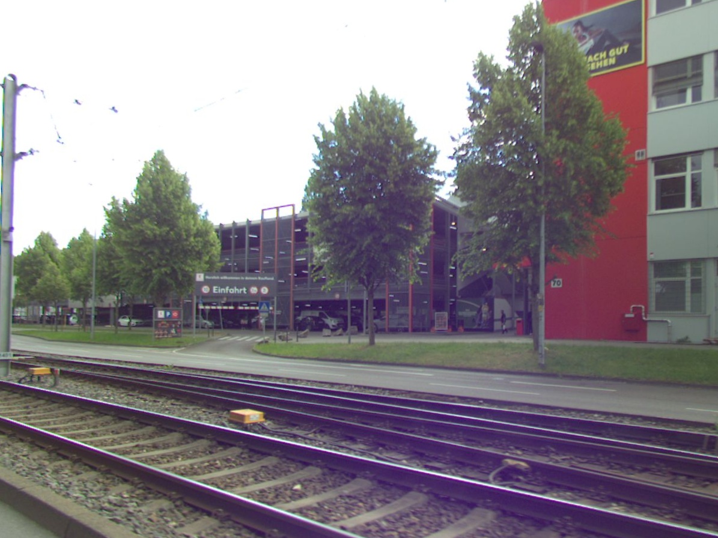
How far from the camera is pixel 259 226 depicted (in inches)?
2387

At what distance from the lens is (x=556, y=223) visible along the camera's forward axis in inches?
849

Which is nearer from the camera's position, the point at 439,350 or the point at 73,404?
the point at 73,404

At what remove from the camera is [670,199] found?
3044 cm

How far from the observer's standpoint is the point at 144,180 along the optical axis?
41887 millimetres

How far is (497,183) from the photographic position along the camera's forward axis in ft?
68.7

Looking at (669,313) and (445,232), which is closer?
(669,313)

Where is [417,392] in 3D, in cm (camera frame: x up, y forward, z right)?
(-250, 1229, 122)

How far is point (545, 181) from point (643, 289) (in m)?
9.32

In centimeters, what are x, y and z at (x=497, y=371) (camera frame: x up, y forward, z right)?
(-353, 2080, 494)

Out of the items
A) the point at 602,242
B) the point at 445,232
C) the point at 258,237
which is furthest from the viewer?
the point at 258,237

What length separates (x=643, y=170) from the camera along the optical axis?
86.9 feet

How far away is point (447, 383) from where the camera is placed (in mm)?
15659

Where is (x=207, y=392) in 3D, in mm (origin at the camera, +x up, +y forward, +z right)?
(-2213, 11091, -2747)

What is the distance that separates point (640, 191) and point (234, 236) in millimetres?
45461

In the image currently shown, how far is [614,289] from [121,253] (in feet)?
109

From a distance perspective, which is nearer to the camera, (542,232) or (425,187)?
(542,232)

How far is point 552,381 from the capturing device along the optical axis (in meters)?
17.7

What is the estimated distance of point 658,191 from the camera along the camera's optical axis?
89.8 feet

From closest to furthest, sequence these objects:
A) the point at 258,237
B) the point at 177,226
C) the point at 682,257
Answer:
the point at 682,257 → the point at 177,226 → the point at 258,237

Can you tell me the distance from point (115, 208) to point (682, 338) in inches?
1410

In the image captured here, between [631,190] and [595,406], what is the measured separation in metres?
19.2

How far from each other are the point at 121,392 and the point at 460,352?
50.1 feet
